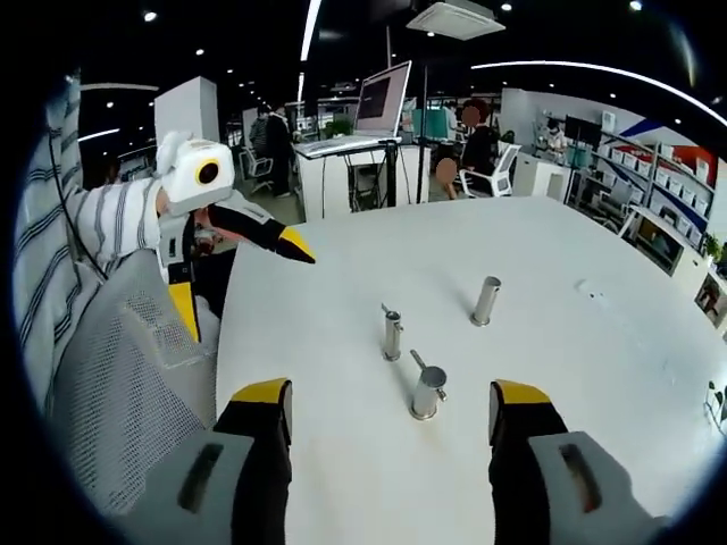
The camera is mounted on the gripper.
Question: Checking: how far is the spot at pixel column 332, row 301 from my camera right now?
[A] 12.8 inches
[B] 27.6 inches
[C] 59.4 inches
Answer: A

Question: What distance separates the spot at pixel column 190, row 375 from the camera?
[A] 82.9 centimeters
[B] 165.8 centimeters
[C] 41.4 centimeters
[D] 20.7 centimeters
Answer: D

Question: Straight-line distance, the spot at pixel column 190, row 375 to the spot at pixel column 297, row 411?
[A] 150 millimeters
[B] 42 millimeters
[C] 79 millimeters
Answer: A

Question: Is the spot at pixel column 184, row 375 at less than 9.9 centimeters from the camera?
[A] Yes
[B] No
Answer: B

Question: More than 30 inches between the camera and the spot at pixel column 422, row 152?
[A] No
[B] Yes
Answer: B

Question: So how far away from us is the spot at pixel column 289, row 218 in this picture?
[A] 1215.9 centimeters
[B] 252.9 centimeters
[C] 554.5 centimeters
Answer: B

